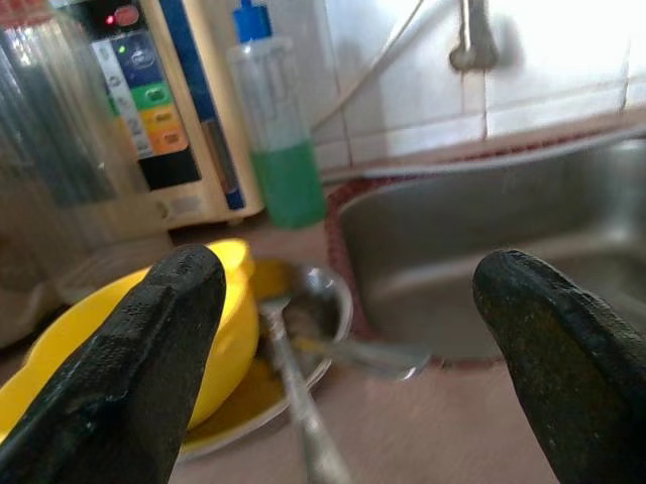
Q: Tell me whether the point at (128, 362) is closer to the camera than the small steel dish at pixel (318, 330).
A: Yep
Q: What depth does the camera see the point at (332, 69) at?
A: Roughly 51.4 cm
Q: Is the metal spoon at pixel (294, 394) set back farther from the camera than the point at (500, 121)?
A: Nope
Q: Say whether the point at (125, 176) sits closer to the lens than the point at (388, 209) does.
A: Yep
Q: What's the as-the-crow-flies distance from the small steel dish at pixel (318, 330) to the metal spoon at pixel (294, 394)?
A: Roughly 5.2 cm
